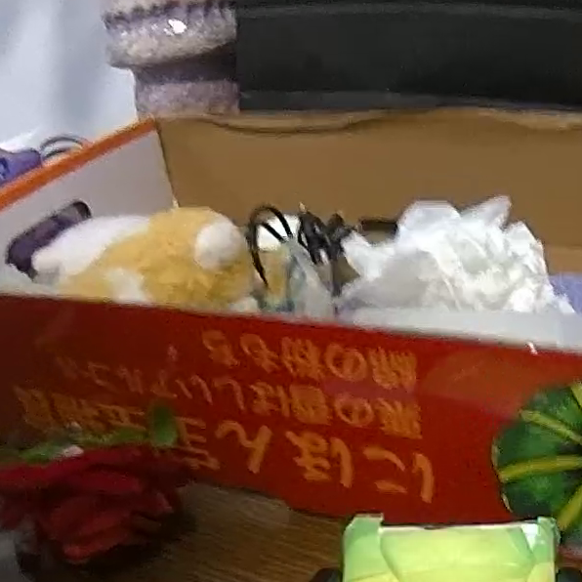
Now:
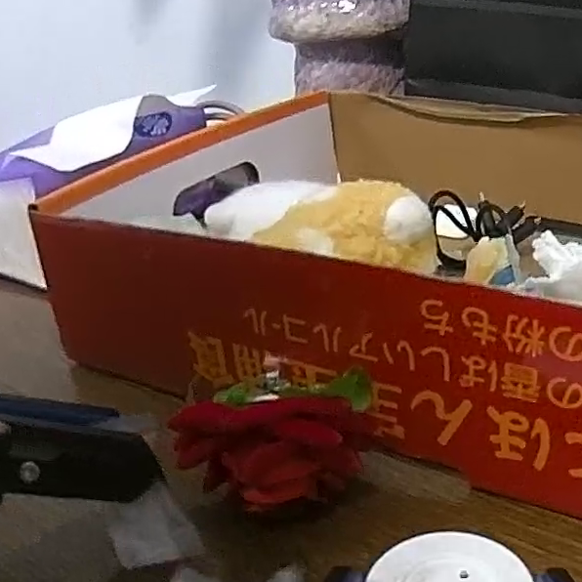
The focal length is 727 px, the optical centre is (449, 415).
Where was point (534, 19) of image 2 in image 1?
[358, 18]
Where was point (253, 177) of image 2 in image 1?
[85, 214]
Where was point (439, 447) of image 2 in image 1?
[252, 475]
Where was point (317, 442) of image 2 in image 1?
[123, 487]
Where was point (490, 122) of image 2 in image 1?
[313, 130]
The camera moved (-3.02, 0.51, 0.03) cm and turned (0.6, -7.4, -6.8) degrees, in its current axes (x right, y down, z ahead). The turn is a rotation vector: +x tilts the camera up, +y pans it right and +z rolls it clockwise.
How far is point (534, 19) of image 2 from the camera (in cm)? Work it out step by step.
Same point in image 1: (358, 18)
Lens distortion: too large to triangulate
Estimated depth ~ 43.0 cm
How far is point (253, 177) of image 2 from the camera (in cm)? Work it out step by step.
Same point in image 1: (85, 214)
Lens distortion: too large to triangulate
Estimated depth ~ 37.0 cm
